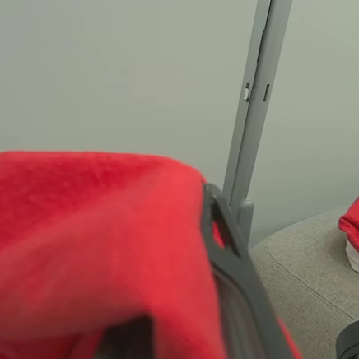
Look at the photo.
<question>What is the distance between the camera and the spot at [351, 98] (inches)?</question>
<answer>About 37.6 in.</answer>
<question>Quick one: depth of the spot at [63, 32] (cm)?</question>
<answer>Somewhere near 52.1 cm.</answer>
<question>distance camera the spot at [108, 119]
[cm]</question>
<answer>61.1 cm, roughly.</answer>
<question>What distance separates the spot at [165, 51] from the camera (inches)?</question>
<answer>Maybe 24.5 in.</answer>
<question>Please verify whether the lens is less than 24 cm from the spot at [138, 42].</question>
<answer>no</answer>
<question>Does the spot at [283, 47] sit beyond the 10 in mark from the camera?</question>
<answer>yes</answer>
